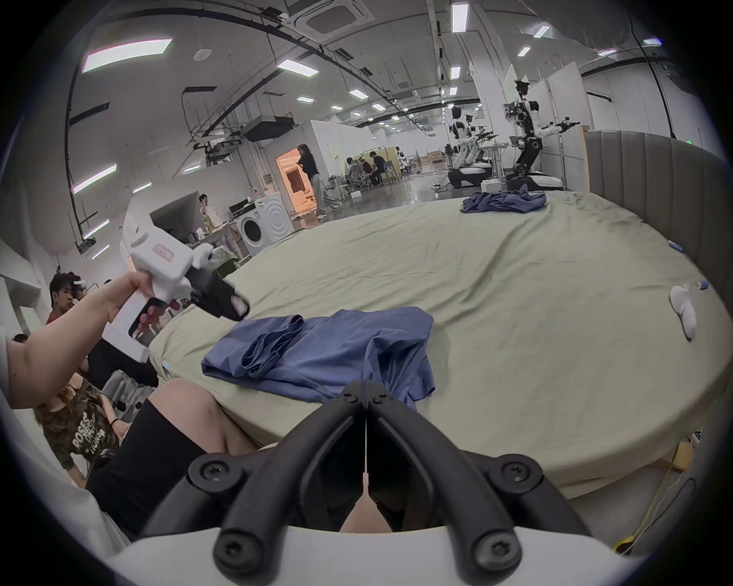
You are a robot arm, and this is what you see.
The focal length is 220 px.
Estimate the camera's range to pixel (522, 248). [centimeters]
41.9
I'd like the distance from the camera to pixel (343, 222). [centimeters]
117.1
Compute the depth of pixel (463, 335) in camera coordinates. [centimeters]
28.0
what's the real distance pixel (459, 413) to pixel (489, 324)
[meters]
0.143
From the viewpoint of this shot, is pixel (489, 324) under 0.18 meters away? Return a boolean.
false
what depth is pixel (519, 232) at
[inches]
19.3
